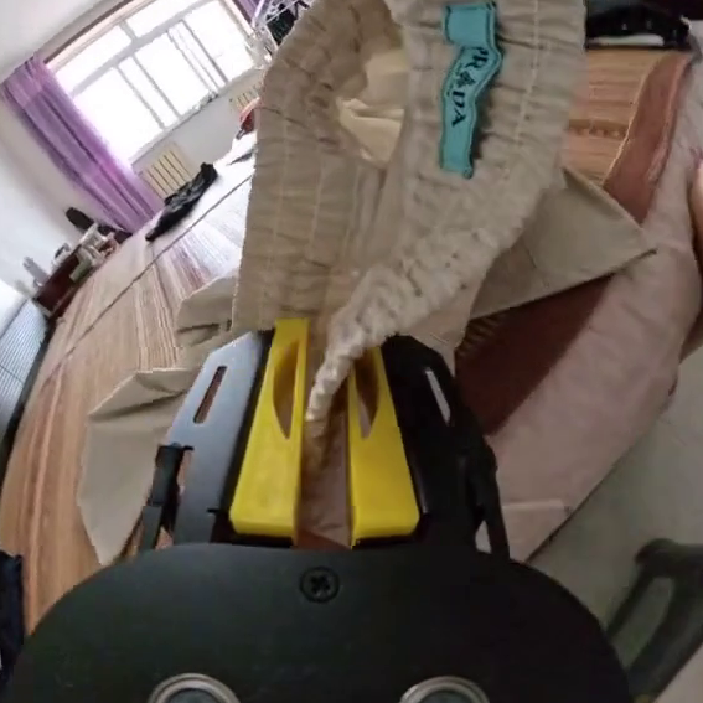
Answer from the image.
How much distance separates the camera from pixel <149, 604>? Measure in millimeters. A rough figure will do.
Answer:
about 42mm
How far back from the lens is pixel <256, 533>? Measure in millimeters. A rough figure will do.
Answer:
about 65mm
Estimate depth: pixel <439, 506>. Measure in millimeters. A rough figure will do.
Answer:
about 69mm
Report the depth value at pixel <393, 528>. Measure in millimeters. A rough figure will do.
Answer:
about 66mm
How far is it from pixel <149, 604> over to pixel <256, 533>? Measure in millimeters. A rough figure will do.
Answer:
about 26mm
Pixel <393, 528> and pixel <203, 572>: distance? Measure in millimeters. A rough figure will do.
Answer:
about 36mm
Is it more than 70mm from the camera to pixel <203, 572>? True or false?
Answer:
false
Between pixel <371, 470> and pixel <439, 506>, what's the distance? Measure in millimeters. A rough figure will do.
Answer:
about 17mm
